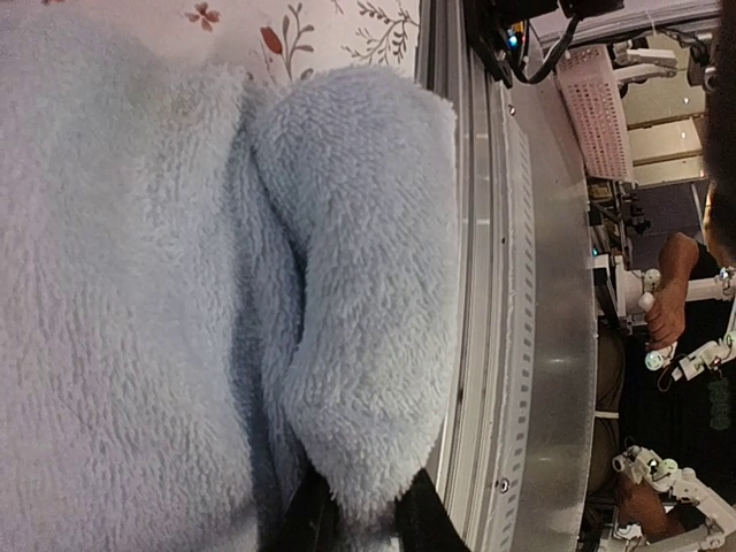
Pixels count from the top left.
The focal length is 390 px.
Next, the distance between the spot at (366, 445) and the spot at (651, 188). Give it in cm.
About 391.7 centimeters apart.
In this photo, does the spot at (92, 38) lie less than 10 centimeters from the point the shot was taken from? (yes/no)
yes
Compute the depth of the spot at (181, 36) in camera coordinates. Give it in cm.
Depth: 8.6 centimeters.
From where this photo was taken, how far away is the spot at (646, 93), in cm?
Around 287.8 centimeters.
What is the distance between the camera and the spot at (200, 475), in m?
It's about 0.064 meters away.
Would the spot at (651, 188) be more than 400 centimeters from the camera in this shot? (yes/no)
no
